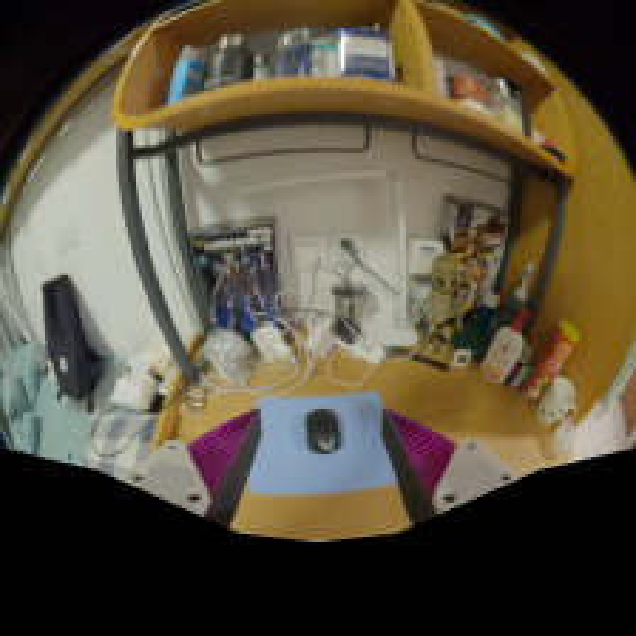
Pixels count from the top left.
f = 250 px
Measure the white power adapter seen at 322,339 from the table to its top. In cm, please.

10.0cm.

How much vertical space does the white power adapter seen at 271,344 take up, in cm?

6.3cm.

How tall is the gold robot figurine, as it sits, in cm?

21.8cm.

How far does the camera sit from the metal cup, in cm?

57.7cm.

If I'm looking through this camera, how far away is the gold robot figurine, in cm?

55.4cm.

